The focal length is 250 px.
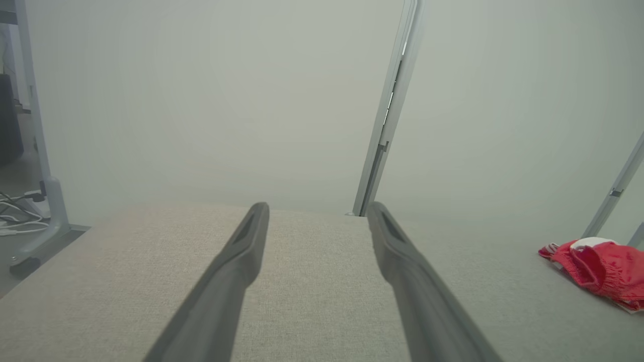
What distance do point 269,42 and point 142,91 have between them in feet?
1.315

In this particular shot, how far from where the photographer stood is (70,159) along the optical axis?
2.458 feet

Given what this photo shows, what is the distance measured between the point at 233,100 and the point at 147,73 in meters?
0.250

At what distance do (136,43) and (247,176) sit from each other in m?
0.477

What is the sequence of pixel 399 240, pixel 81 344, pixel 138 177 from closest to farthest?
pixel 399 240 < pixel 81 344 < pixel 138 177

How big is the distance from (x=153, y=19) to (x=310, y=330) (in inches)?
33.36

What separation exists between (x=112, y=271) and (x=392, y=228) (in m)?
0.348

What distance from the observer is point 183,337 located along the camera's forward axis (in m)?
0.052

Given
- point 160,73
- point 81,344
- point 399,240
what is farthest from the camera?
point 160,73

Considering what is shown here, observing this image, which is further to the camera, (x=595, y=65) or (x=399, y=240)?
(x=595, y=65)

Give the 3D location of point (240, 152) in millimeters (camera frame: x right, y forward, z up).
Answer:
(-267, 798, 122)

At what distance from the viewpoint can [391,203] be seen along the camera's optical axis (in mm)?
913

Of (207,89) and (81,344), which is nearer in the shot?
(81,344)

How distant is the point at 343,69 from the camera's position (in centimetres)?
72.8

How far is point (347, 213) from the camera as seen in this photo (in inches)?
35.75

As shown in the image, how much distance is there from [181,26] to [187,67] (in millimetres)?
101

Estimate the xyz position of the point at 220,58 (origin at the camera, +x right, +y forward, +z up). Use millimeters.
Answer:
(-293, 695, 373)

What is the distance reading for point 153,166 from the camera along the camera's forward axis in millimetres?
784

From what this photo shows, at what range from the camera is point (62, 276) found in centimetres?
26.9

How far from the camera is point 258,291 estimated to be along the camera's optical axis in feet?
0.943

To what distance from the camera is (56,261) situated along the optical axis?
293 millimetres

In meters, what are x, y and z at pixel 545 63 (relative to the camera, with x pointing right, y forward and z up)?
(0.706, 0.755, 0.402)

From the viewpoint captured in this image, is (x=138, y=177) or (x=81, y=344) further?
(x=138, y=177)
